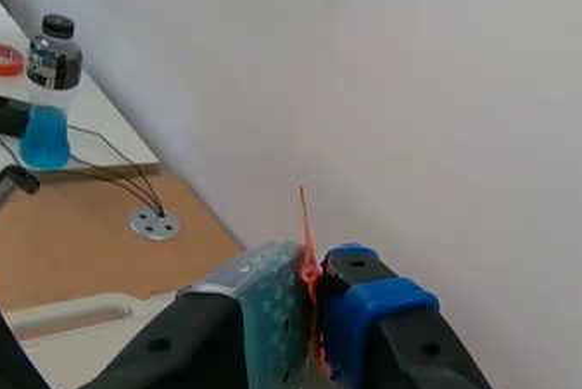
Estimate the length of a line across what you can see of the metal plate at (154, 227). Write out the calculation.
Physical span ≈ 7.0 cm
Edge pixels: (130, 223), (178, 223)
Span in the image = 178 − 130 = 48 px
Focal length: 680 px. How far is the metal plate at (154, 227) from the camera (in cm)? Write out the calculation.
Distance = focal length × physical span / span in the image = 680 × 7.0 / 48 = 99.2 cm
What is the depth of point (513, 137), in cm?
68.1
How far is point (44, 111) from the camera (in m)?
0.972
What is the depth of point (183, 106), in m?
1.095
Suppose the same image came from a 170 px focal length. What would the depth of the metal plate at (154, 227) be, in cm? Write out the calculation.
Distance = focal length × physical span / span in the image = 170 × 7.0 / 48 = 24.8 cm
